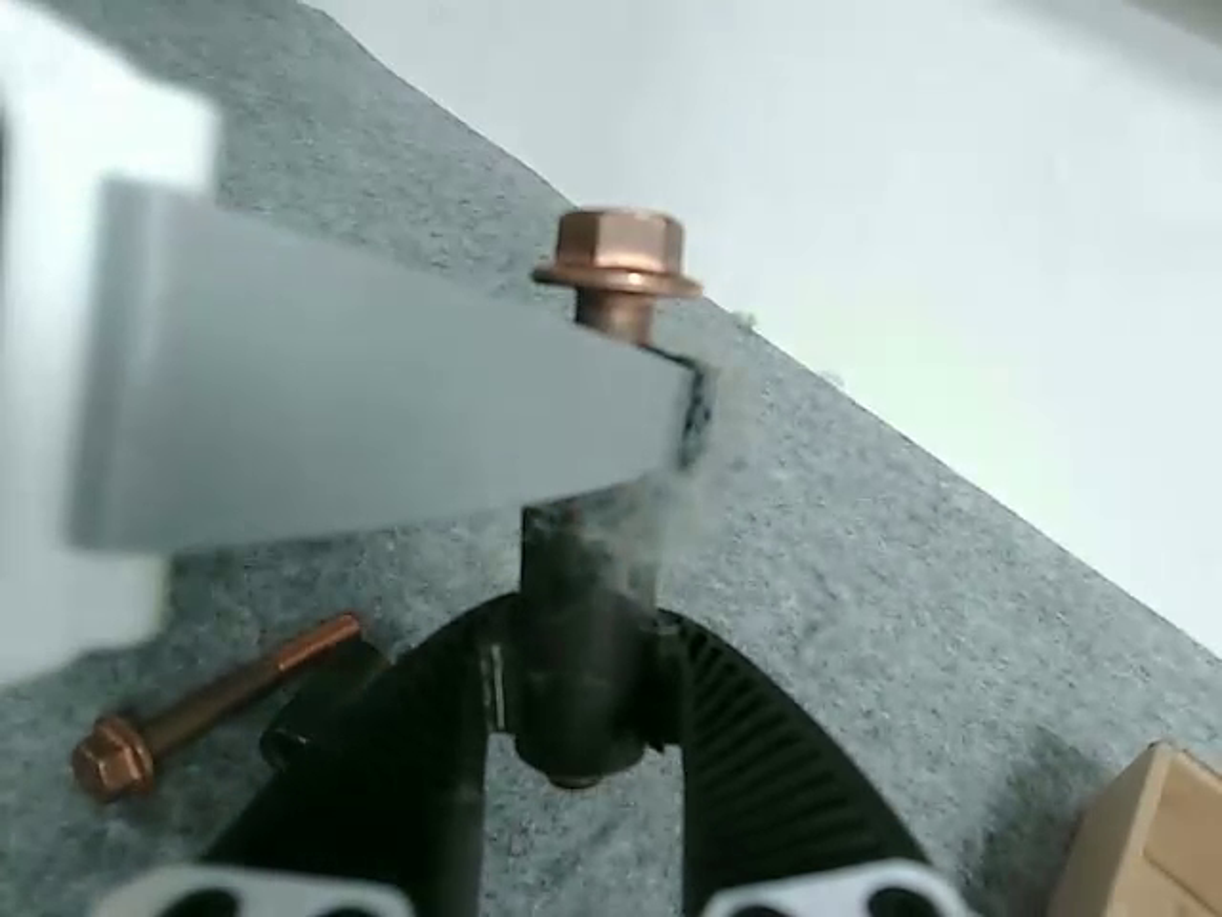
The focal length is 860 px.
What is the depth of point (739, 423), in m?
0.415
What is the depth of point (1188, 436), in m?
0.394
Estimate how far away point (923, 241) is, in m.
0.434
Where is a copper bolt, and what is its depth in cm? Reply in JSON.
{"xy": [621, 256], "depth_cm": 10.5}
